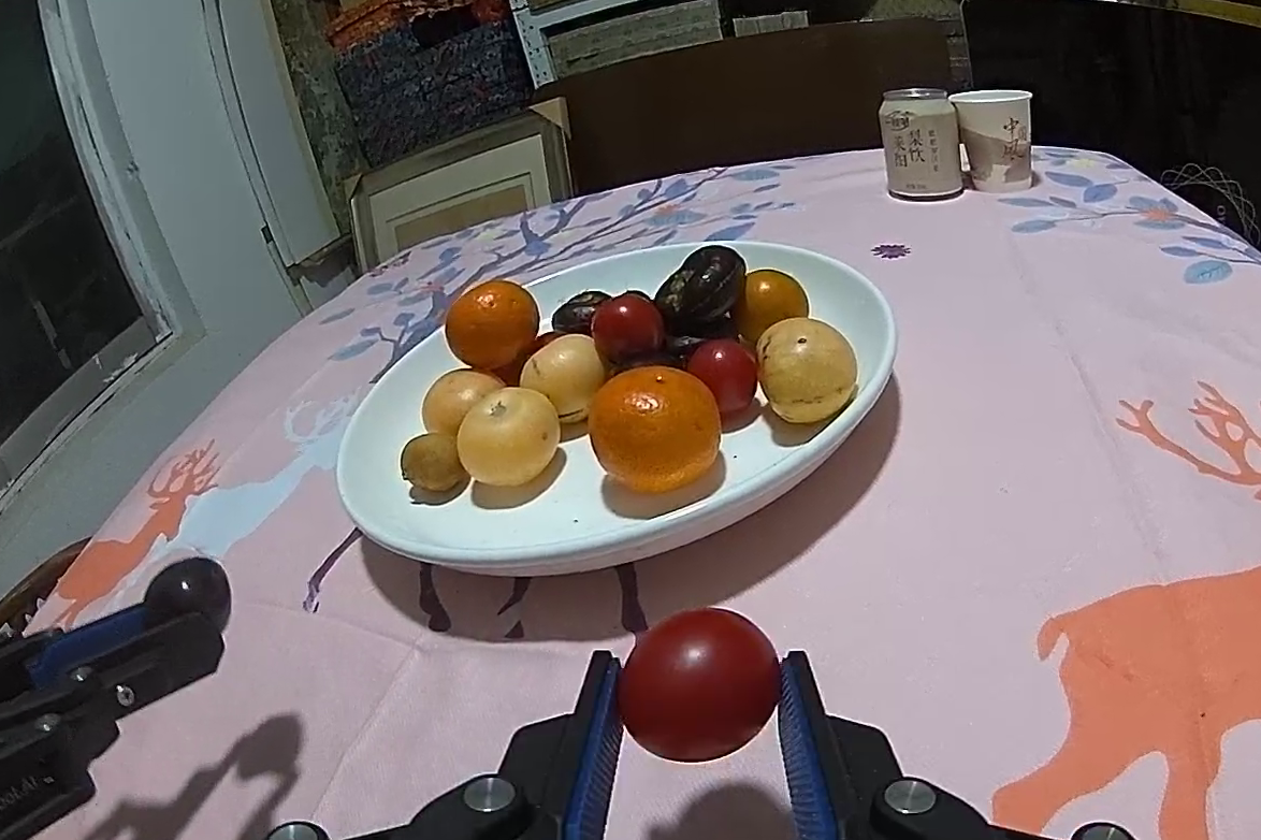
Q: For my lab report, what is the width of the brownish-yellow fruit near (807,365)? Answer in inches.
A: Approximately 1.4 in
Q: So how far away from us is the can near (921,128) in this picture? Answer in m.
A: Approximately 0.439 m
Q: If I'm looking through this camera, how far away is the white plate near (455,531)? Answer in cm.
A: Approximately 25.2 cm
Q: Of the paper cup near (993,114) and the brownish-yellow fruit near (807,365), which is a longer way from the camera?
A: The paper cup
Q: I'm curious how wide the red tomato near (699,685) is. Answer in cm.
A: Approximately 3.0 cm
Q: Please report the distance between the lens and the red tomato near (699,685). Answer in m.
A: Approximately 0.110 m
